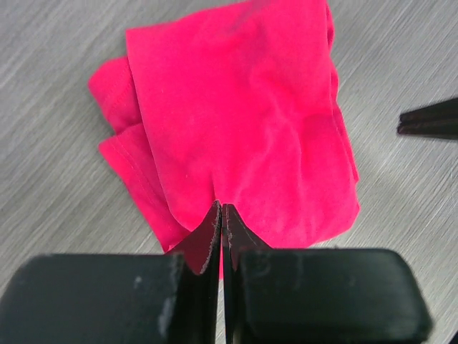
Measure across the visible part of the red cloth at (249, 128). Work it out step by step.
Actual size ≈ 18.8 cm
Edges: (102, 153), (340, 113)
Apparent size = √((340 − 102)² + (153 − 113)²) = 241 px
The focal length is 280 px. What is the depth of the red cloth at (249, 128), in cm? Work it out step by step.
Depth = focal length × actual size / apparent size = 280 × 18.8 / 241 = 21.8 cm
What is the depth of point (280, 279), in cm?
3.3
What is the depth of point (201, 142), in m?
0.196
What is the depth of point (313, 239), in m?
0.219
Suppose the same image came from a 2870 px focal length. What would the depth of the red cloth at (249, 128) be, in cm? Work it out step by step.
Depth = focal length × actual size / apparent size = 2870 × 18.8 / 241 = 223.9 cm
